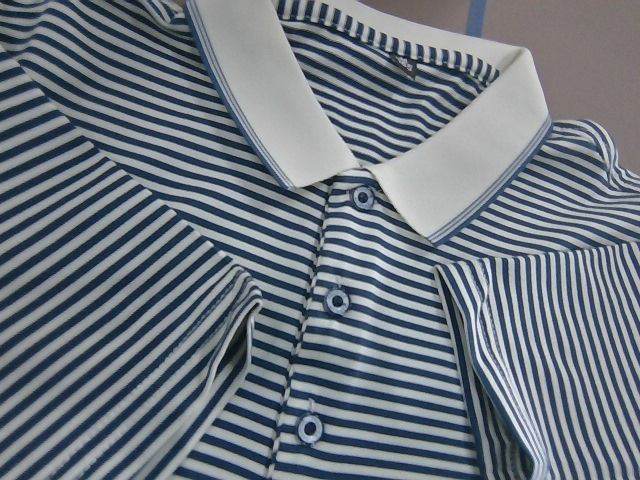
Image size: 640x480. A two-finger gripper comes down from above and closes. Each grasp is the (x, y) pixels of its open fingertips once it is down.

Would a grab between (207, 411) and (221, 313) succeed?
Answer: No

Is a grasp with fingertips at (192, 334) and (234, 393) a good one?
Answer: No

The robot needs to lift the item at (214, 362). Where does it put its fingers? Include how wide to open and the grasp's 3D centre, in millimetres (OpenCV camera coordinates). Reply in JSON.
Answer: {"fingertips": [[179, 352], [247, 375]], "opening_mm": 26, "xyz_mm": [-39, 44, 169]}

